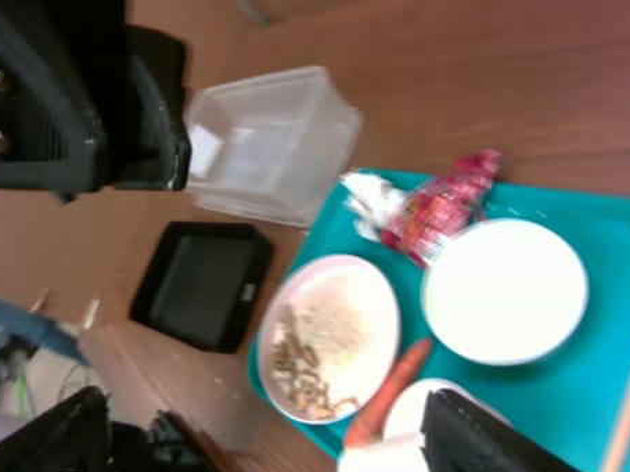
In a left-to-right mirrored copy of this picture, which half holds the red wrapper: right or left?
left
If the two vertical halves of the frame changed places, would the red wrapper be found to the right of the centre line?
no
